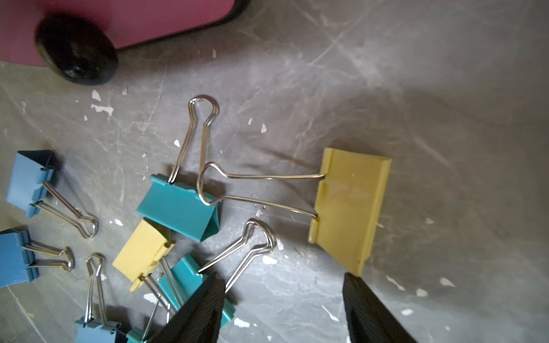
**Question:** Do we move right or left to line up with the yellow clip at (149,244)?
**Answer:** Left

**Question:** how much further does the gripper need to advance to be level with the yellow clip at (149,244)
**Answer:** 3.3 cm

